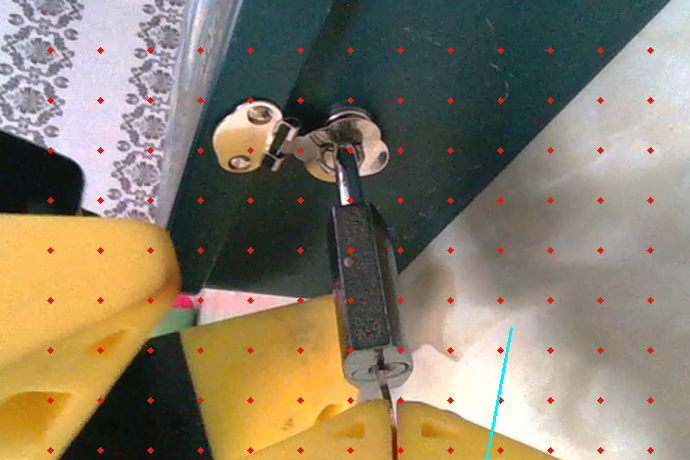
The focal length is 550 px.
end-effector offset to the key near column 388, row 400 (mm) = left: 1, up: 7, forward: 0
